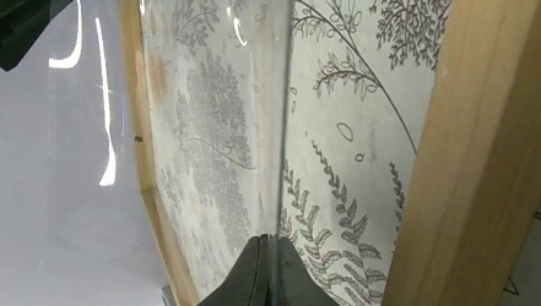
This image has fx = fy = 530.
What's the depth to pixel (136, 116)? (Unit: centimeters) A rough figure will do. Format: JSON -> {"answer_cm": 49}
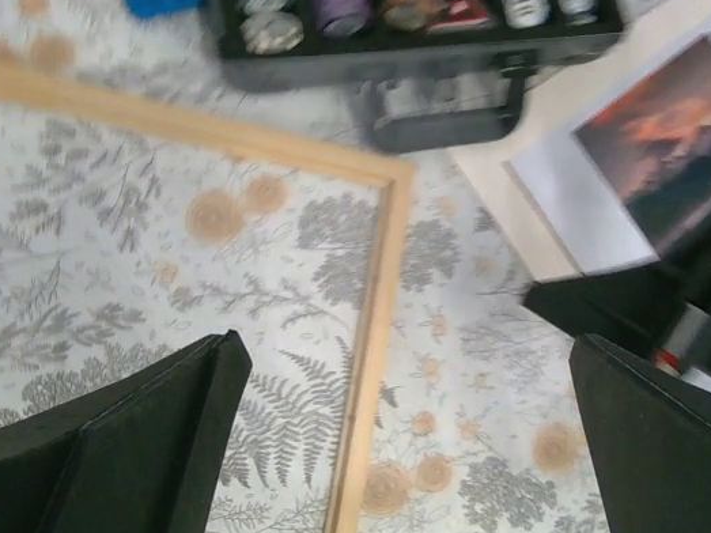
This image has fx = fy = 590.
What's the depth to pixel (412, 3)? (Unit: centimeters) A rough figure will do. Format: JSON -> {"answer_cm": 40}
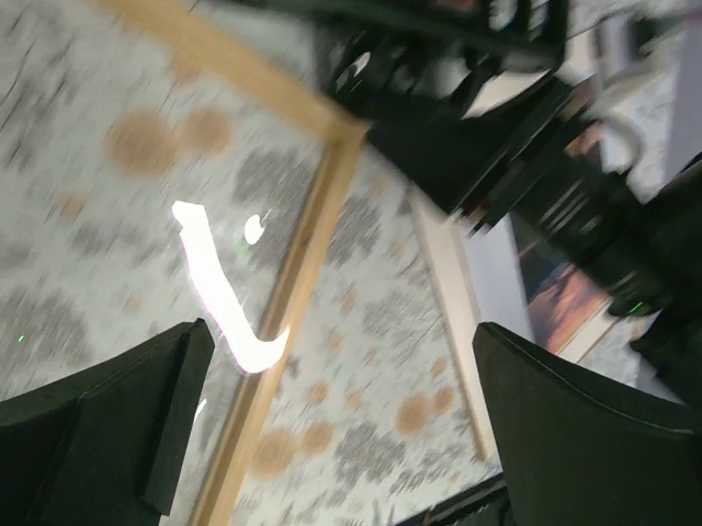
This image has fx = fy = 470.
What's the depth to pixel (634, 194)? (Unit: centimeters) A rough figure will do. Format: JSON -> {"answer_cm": 28}
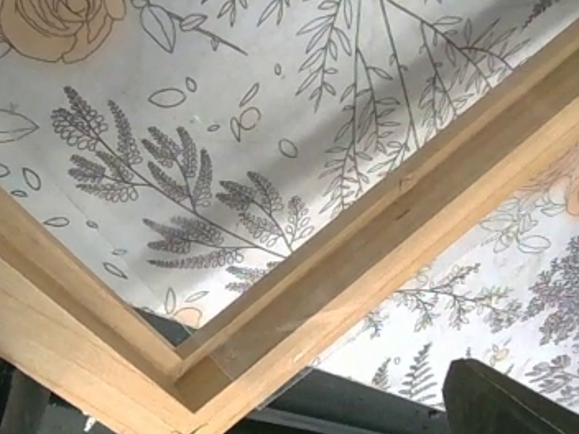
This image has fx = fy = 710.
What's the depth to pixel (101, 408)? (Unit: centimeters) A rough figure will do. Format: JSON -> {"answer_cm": 15}
